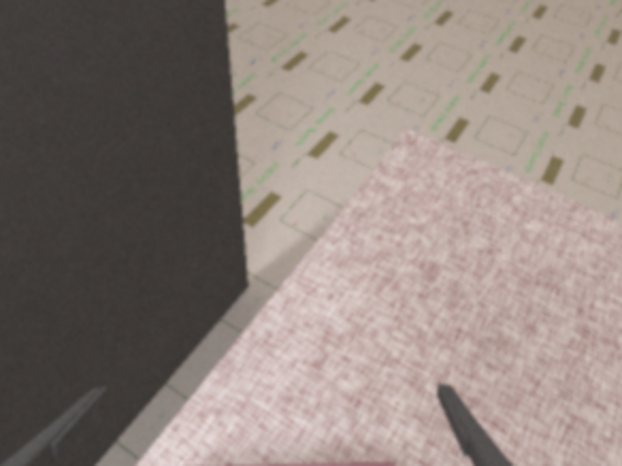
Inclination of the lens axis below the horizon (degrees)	52°
